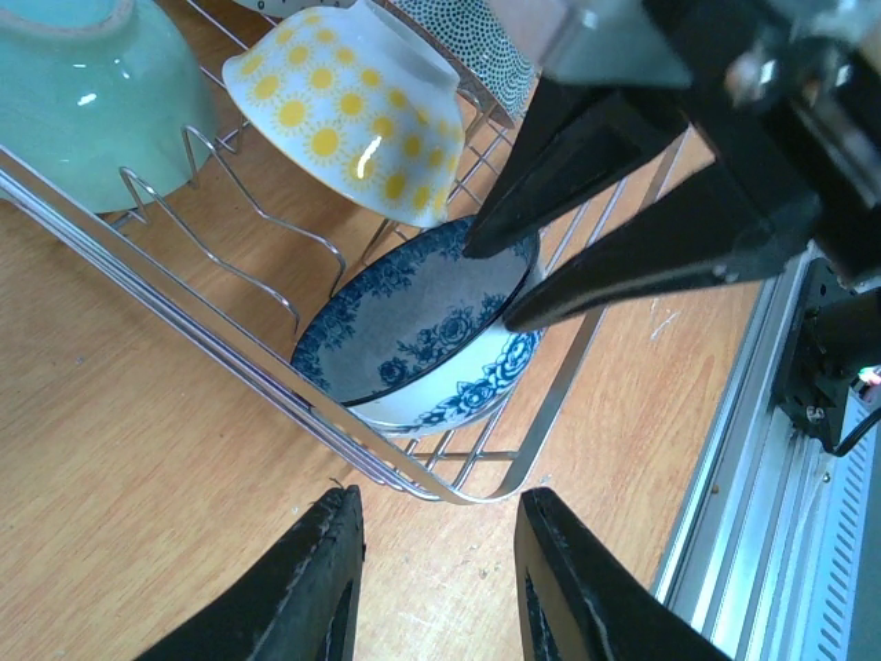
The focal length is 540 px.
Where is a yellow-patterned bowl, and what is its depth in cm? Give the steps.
Position in the image: (340, 86)
Opposite edges: (272, 31), (453, 177)
Apparent size = sqrt((453 - 272)^2 + (177 - 31)^2) = 233 px
Real size: about 9.5 cm
Depth = focal length * real size / apparent size = 540 * 9.5 / 233 = 22.0 cm
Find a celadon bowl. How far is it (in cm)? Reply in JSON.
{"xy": [102, 86], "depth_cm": 20.5}
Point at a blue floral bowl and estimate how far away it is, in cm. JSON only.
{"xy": [410, 347], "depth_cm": 26.1}
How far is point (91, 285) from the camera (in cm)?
25.3
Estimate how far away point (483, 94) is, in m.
0.288
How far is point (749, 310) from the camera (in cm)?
47.4
